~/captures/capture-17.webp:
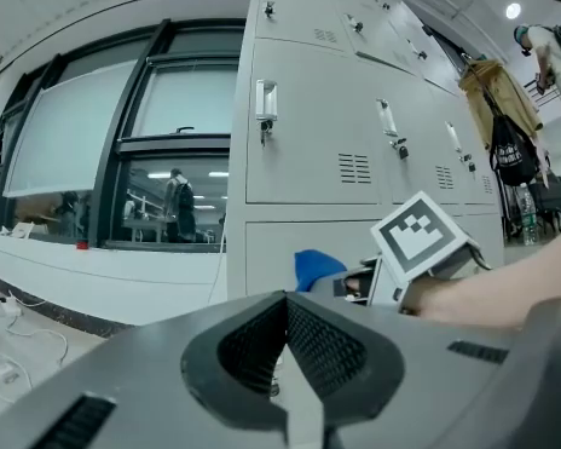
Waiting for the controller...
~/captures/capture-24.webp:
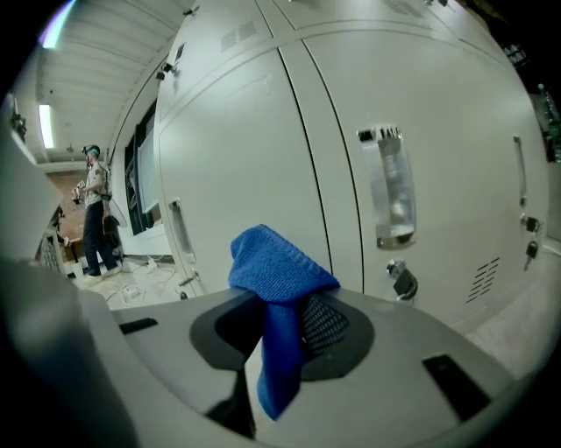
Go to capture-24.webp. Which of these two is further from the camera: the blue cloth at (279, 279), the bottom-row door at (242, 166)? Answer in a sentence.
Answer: Between the bottom-row door at (242, 166) and the blue cloth at (279, 279), the one that lies farther from the camera is the bottom-row door.
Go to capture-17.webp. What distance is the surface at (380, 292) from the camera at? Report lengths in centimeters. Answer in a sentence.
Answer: Looking through the camera, the surface at (380, 292) is about 14.9 cm away.
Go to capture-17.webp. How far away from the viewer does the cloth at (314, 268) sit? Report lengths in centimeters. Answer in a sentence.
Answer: Along the camera's viewing axis, the cloth at (314, 268) is 24.4 cm out.
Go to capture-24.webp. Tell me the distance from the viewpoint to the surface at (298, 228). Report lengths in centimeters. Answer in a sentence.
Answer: The surface at (298, 228) is at a depth of 13.1 cm.
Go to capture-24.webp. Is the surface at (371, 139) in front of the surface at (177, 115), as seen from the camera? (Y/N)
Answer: Y.
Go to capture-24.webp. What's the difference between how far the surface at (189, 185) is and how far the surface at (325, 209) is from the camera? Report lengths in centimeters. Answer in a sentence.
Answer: Depth-wise, the surface at (189, 185) exceeds the surface at (325, 209) by 5.1 cm.
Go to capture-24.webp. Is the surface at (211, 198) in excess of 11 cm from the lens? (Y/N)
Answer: Y.
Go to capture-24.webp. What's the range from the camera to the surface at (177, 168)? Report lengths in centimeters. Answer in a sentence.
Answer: The photo places the surface at (177, 168) at a depth of 17.4 cm.
